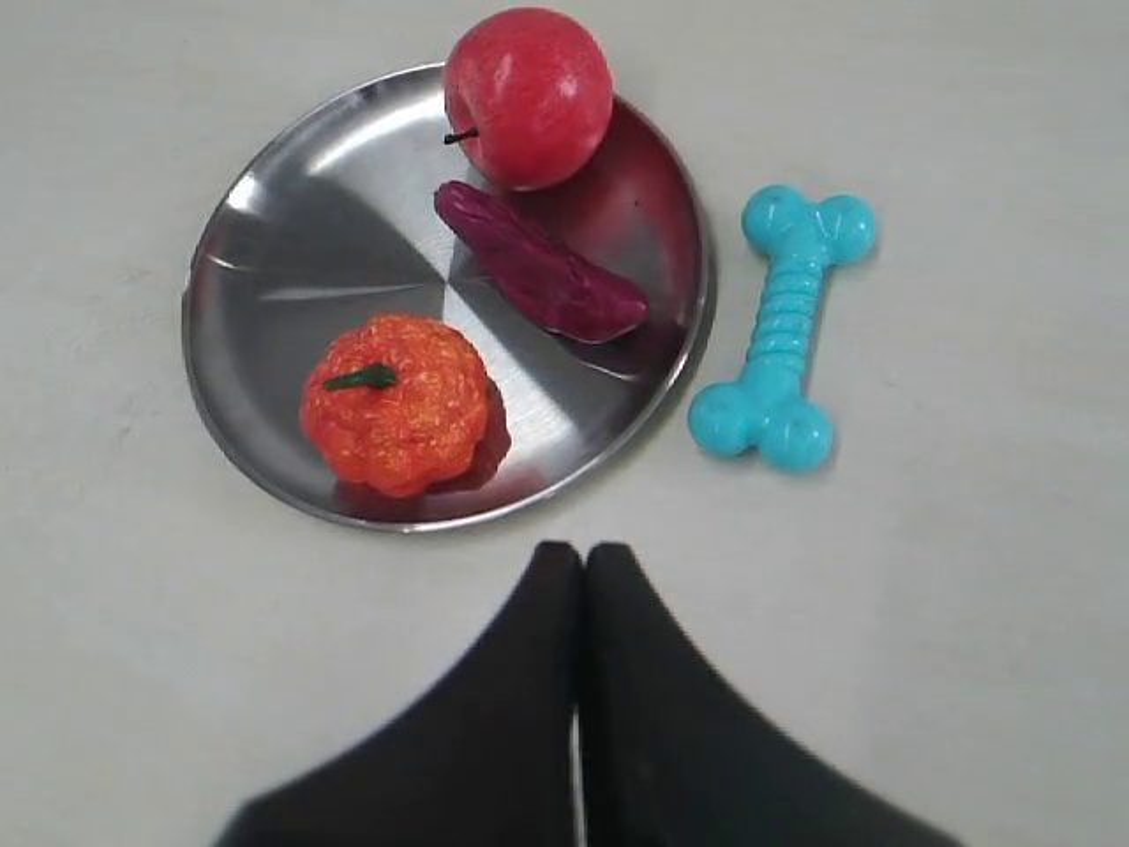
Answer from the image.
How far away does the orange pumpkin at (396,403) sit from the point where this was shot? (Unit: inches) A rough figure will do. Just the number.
14
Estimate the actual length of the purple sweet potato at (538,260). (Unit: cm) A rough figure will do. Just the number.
11
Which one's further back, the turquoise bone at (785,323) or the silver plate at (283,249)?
silver plate
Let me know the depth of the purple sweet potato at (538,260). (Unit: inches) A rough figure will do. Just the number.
15
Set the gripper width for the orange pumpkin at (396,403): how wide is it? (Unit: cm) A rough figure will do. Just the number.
8
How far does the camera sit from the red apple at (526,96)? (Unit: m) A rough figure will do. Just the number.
0.39
